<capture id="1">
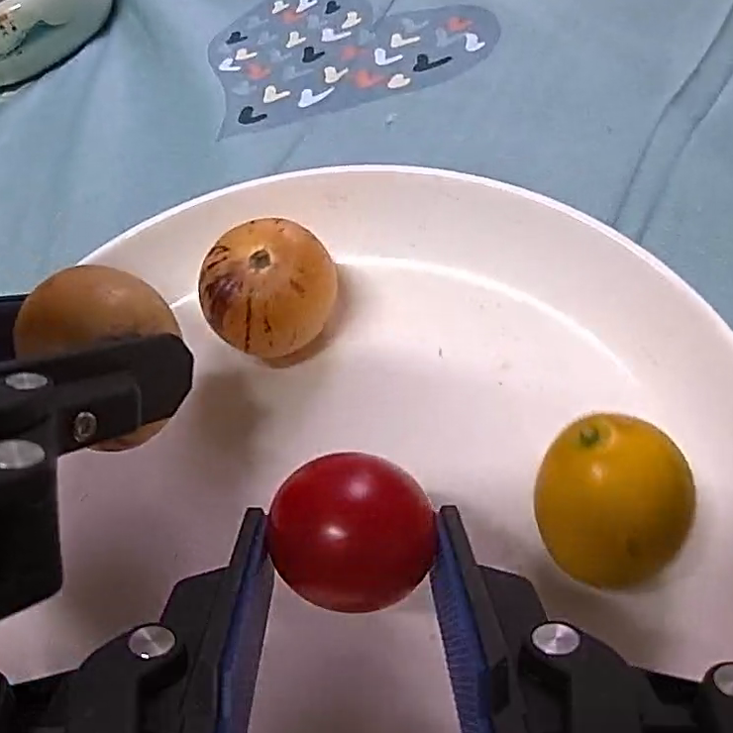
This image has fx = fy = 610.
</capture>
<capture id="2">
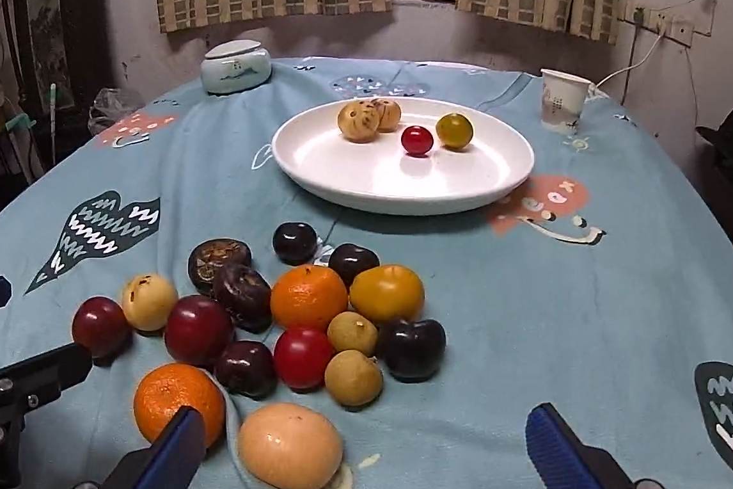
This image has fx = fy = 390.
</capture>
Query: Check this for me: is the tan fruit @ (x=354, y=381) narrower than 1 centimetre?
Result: No
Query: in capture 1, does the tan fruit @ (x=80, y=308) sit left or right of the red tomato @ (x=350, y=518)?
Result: Left
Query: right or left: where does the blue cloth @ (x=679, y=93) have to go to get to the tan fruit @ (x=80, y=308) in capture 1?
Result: Left
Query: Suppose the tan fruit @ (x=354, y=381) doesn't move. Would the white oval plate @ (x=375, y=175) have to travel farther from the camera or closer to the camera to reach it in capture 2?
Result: Closer
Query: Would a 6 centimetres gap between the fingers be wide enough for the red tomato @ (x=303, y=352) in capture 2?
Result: Yes
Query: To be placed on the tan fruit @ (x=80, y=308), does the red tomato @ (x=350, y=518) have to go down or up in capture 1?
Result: Up
